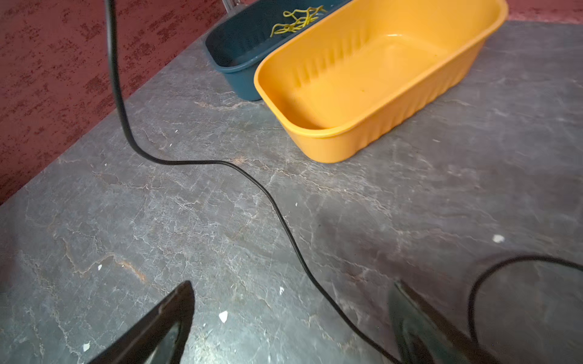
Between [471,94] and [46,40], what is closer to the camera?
[471,94]

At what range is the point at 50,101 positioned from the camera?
0.437 metres

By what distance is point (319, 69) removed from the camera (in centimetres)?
30.5

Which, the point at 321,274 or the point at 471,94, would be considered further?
the point at 471,94

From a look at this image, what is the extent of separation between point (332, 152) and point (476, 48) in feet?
0.534

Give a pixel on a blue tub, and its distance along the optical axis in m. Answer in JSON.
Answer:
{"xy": [240, 53], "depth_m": 0.399}

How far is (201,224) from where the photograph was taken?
9.83 inches

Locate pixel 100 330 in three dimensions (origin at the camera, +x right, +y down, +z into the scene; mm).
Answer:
(-201, 155, 219)

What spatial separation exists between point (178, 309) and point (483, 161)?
26.2 centimetres

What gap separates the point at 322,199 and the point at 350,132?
2.85 inches

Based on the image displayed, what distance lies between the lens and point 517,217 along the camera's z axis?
16.6cm

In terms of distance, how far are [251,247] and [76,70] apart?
0.560m

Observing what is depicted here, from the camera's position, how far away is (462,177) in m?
0.192

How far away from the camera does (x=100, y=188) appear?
0.342m

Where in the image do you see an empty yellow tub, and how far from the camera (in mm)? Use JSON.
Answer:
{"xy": [378, 79], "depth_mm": 278}

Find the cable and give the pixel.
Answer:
(277, 207)

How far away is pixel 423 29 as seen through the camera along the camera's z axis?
0.273m

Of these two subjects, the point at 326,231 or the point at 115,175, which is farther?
the point at 115,175

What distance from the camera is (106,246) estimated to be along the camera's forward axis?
27.5cm

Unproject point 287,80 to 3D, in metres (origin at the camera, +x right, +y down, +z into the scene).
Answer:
(-0.001, -0.128, 0.293)
